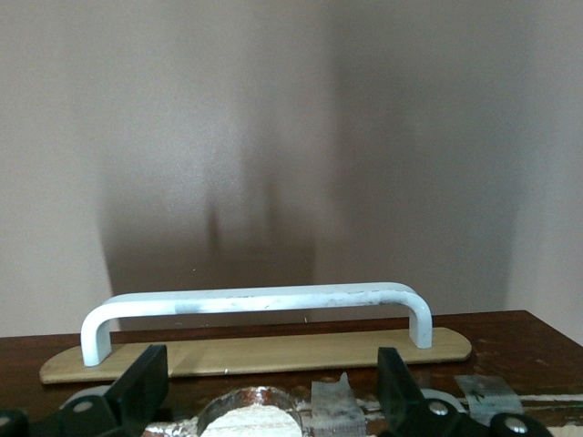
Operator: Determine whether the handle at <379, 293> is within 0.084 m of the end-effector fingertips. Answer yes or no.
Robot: Yes.
